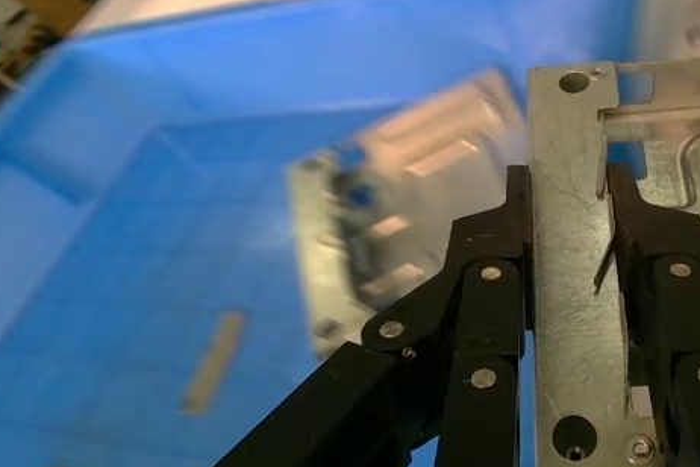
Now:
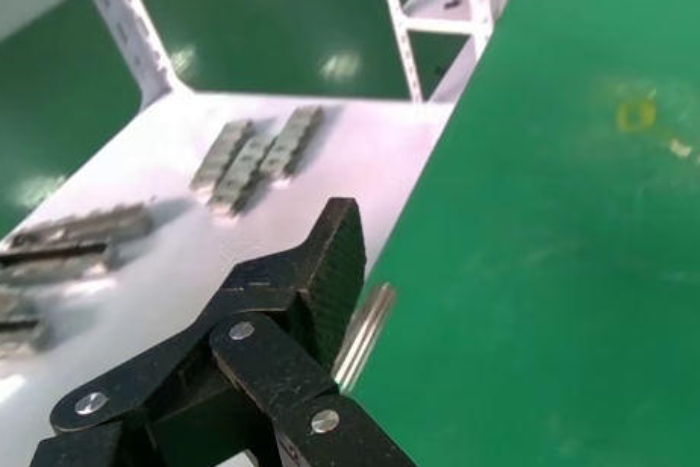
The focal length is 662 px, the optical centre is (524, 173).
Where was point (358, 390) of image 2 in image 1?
out of view
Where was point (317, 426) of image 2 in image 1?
on the gripper
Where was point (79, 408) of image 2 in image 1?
on the gripper
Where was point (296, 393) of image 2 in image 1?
on the gripper
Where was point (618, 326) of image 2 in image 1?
out of view
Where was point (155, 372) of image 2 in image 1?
on the gripper
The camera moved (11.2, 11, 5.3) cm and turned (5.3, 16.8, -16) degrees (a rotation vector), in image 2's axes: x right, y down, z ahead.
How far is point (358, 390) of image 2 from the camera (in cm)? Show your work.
Same point in image 1: out of view, so can't triangulate
Depth by eye ≈ 37.9 cm
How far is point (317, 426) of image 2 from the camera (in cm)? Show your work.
Same point in image 1: it moves with the camera, so can't triangulate
Depth by eye ≈ 8.6 cm
